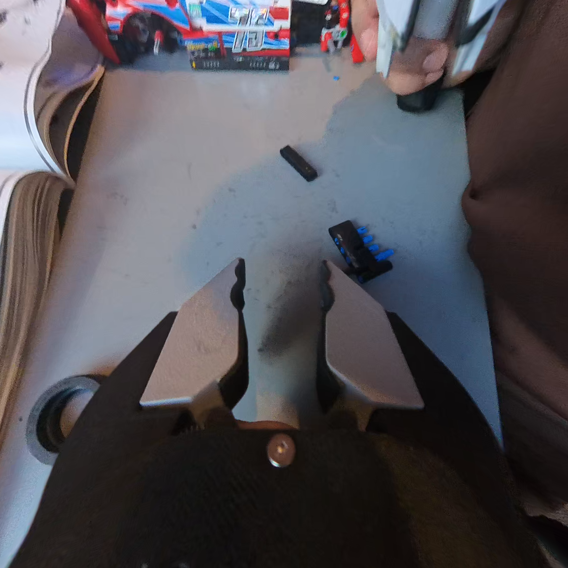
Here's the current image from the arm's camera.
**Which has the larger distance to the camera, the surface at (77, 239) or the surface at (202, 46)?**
The surface at (202, 46) is more distant.

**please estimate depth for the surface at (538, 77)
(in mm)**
146 millimeters, roughly.

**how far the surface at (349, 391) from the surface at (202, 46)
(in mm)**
Approximately 312 millimeters.

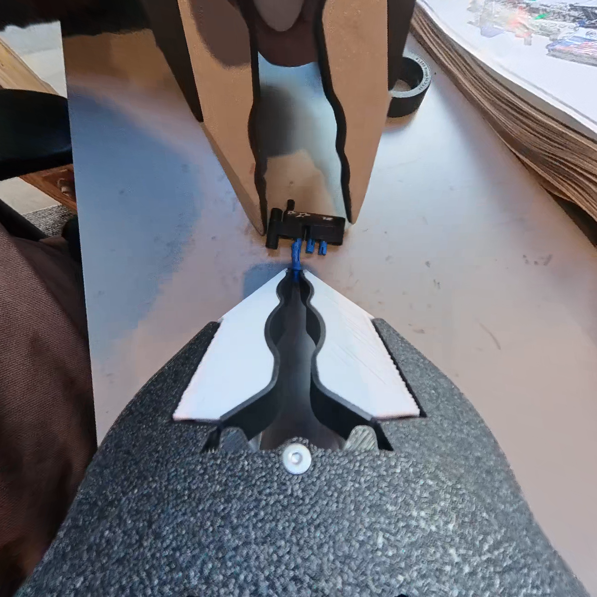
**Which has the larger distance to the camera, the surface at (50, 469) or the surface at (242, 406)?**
The surface at (50, 469) is more distant.

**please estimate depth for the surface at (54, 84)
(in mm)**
1067 millimeters, roughly.

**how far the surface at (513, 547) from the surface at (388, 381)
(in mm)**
Approximately 37 millimeters.

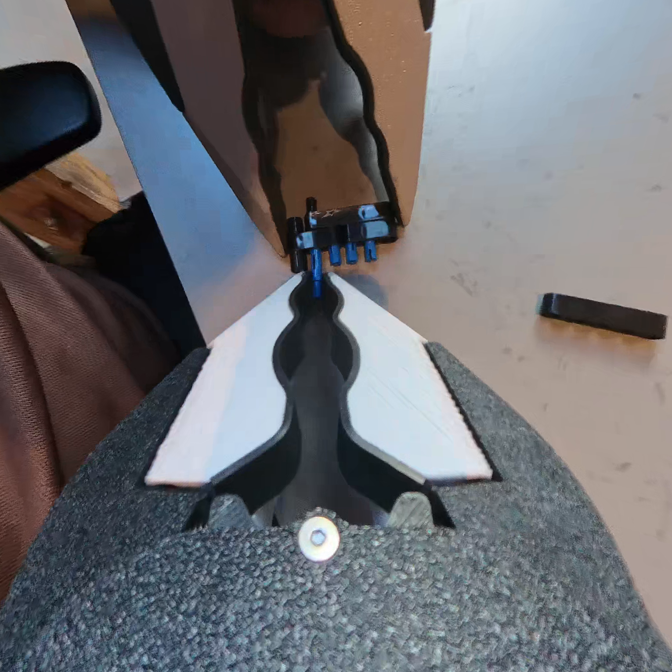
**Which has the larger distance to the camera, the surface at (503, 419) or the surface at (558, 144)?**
The surface at (558, 144) is more distant.

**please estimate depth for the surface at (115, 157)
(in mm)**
1014 millimeters, roughly.

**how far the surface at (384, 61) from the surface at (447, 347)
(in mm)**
Approximately 103 millimeters.

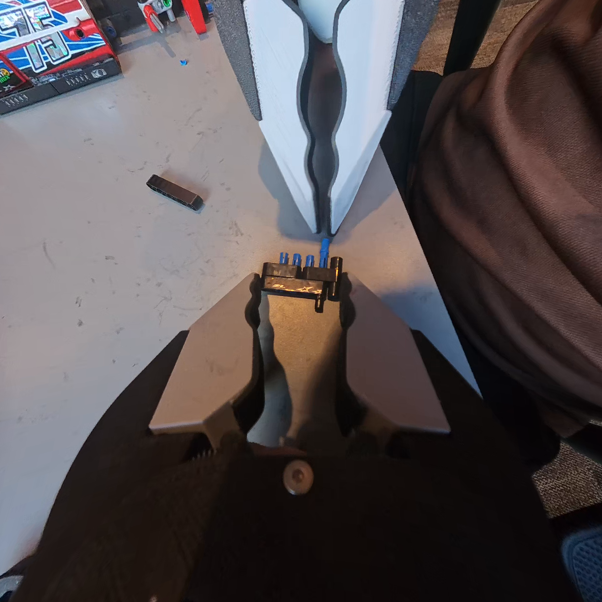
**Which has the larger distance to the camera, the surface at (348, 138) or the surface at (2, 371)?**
The surface at (2, 371) is more distant.

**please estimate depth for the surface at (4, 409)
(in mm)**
139 millimeters, roughly.

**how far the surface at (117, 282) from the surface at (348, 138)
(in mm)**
Approximately 156 millimeters.

